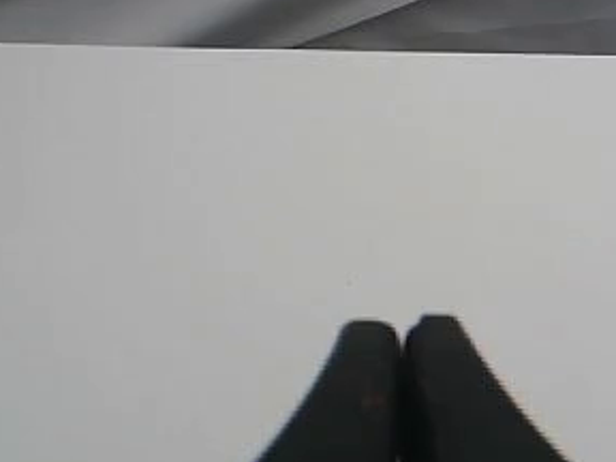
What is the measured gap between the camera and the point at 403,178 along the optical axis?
0.558 m

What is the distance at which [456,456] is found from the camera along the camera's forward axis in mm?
86

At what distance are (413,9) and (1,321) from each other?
2.617 ft

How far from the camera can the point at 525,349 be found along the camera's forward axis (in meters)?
0.432

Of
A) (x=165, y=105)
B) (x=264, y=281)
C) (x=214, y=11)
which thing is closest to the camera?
(x=264, y=281)

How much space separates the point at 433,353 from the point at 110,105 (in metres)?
0.581

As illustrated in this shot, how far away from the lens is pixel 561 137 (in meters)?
0.580

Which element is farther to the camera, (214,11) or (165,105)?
(214,11)

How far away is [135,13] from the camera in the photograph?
1204mm

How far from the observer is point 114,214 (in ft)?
1.816

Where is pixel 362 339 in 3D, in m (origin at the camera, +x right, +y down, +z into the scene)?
(0.006, 0.012, 0.114)

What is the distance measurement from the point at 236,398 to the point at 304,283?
0.078 metres

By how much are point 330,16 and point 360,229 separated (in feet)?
2.342

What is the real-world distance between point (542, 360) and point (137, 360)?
6.59 inches

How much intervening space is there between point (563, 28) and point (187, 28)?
432 millimetres

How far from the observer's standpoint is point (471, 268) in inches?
19.02

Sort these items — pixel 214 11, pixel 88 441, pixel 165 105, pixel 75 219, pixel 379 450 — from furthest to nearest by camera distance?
1. pixel 214 11
2. pixel 165 105
3. pixel 75 219
4. pixel 88 441
5. pixel 379 450

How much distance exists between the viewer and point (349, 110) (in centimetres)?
63.2

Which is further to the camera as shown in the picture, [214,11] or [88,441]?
[214,11]

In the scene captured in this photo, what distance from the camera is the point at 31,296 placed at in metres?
0.500

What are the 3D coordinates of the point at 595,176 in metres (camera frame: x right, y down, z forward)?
(0.151, -0.028, 0.541)

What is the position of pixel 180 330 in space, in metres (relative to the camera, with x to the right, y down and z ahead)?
(-0.055, 0.043, 0.467)

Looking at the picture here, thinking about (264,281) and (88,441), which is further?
(264,281)
